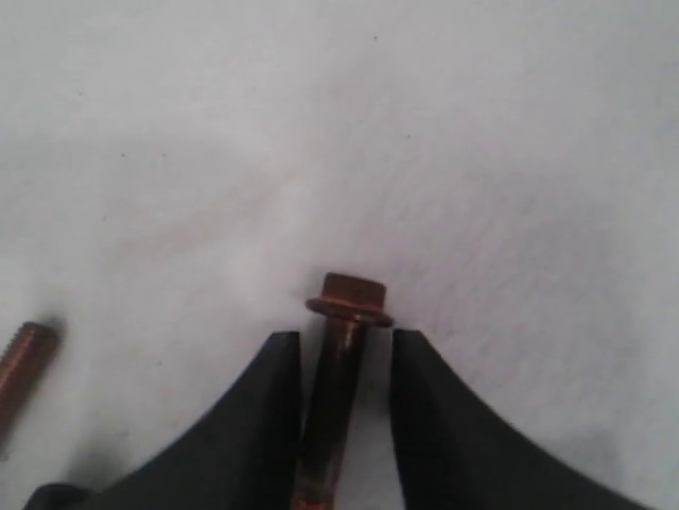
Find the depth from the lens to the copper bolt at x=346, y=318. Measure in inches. 4.3 inches.
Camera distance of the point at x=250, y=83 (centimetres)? 13.3 centimetres.
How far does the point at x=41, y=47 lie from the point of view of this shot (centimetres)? 13.9 centimetres.
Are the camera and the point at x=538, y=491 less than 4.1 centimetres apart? No.
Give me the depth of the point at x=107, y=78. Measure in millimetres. 136 millimetres.
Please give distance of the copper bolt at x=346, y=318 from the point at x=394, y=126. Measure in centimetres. 4.9 centimetres.
